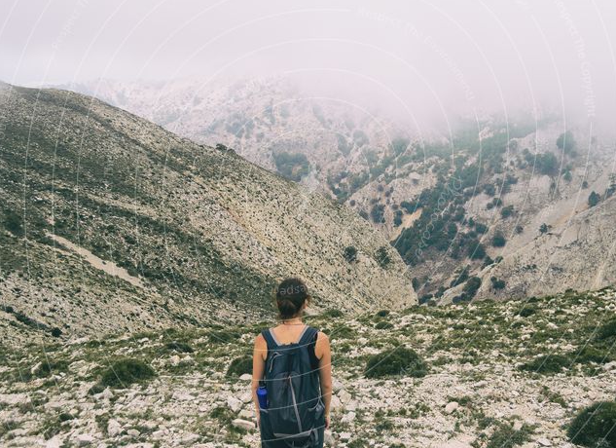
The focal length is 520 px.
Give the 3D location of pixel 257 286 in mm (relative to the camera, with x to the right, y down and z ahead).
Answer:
(-5363, 6640, 54979)

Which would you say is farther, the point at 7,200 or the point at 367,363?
the point at 7,200

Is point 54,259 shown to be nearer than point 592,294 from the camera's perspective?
No

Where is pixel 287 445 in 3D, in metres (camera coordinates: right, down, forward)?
(-0.25, 2.68, 6.30)

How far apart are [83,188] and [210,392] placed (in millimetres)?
44796

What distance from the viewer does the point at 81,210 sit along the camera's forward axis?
50964 mm

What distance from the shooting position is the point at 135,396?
15812mm

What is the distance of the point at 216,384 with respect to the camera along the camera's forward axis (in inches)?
665

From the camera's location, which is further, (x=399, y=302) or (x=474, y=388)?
(x=399, y=302)

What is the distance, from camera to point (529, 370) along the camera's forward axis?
55.2 ft

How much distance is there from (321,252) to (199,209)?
19.3m

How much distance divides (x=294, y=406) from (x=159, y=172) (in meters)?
62.2

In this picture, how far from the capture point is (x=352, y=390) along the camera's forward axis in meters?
15.7

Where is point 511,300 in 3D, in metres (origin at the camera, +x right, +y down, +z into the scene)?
(12.82, 4.82, 32.79)

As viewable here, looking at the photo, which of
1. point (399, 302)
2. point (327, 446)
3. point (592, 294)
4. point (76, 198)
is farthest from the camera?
point (399, 302)

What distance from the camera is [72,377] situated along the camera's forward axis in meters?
19.4

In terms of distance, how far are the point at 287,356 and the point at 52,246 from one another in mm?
44070

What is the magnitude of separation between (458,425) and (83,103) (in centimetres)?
7540

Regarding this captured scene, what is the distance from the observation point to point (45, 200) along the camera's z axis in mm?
49981

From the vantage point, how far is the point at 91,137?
6485cm

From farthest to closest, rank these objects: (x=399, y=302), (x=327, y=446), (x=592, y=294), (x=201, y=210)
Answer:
(x=399, y=302) > (x=201, y=210) > (x=592, y=294) > (x=327, y=446)

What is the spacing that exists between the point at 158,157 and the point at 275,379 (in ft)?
220

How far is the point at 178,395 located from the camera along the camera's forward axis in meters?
15.5
